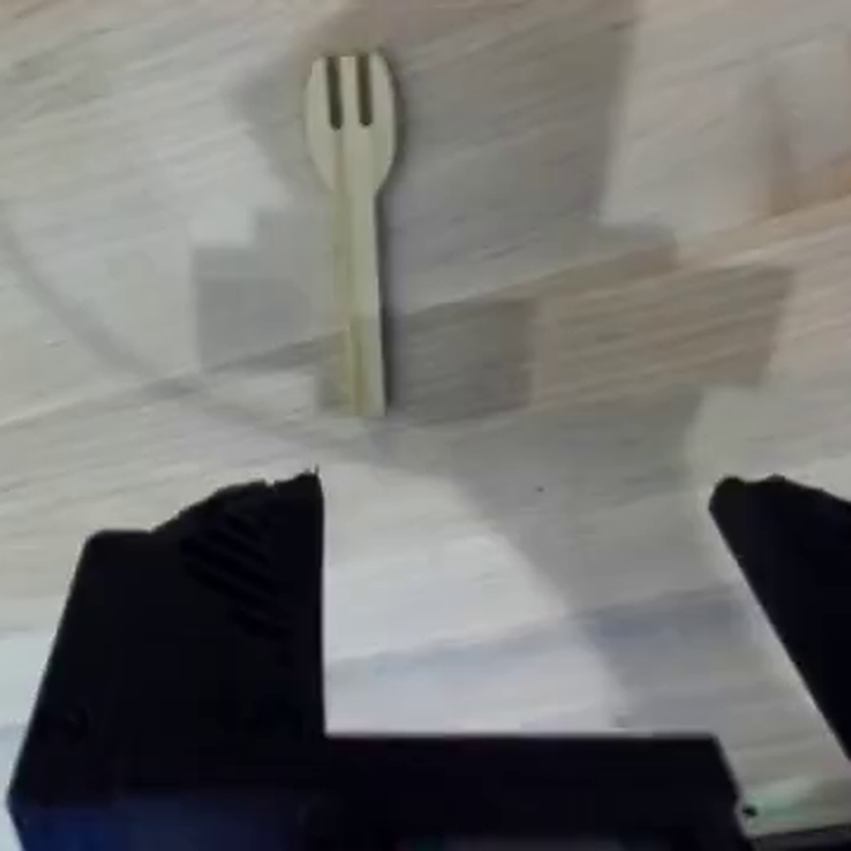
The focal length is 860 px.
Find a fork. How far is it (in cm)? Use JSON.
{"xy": [353, 225], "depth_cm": 26.7}
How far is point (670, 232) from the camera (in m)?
0.263
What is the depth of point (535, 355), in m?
0.285
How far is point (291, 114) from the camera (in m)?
0.254
